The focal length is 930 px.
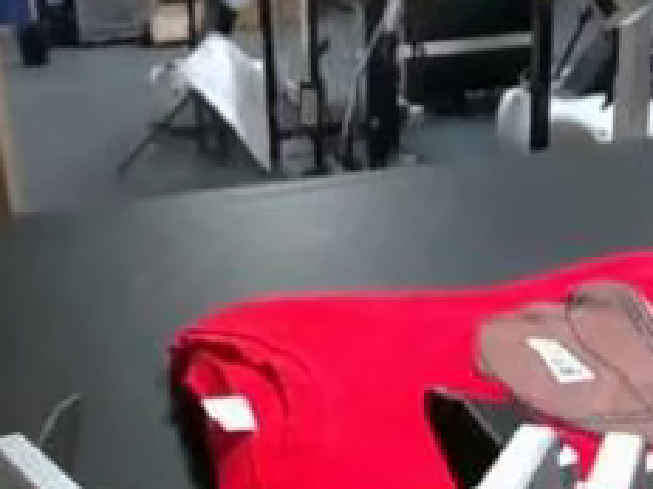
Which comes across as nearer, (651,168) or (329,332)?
(329,332)

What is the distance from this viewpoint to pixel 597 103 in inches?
119.64

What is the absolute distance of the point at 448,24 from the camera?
13.791 ft

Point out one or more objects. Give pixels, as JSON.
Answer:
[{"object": "shirt", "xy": [645, 419]}]

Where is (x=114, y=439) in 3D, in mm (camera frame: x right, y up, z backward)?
(-95, -86, -412)

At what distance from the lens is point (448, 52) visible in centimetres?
417.2

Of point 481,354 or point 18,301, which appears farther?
point 18,301

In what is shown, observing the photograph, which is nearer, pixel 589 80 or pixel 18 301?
pixel 18 301

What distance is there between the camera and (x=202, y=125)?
3.723 meters

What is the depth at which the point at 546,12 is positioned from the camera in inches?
100.39

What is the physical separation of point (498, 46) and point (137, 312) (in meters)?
3.812

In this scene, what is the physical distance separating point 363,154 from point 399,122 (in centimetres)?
113.4

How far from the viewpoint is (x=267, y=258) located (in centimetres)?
59.7

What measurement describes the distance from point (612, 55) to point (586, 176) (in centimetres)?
265.7

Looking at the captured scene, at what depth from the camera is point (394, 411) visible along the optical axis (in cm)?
39.1

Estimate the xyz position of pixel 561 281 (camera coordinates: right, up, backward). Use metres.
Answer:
(0.116, -0.018, -0.486)

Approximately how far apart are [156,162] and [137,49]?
2492 millimetres

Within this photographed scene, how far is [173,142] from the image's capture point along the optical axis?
12.590 feet
